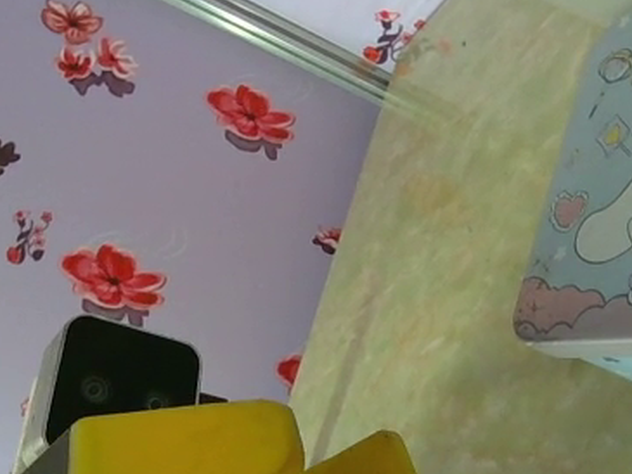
Query: Find the distance between pixel (x=111, y=393) and pixel (x=2, y=161). In inches, please. Number only.
Result: 26.3
Query: Find the distance between pixel (x=619, y=52) and pixel (x=523, y=348). In inches, please. Number only.
Result: 6.6
Query: Find the distance between pixel (x=203, y=76) and pixel (x=180, y=135). In inches, please. Number only.
Result: 3.4
Query: Quick one: pixel (x=523, y=348) or pixel (x=619, y=52), which is farther out from the camera?
Result: pixel (x=523, y=348)
Query: Report the depth value at pixel (x=111, y=393). In inches, please. Number only.
Result: 7.1
Query: Find the depth of pixel (x=165, y=179). In inches, please. Number only.
Result: 32.3
Query: What depth would a depth sensor at the camera report for pixel (x=203, y=76) in inches? Number only.
Result: 34.4
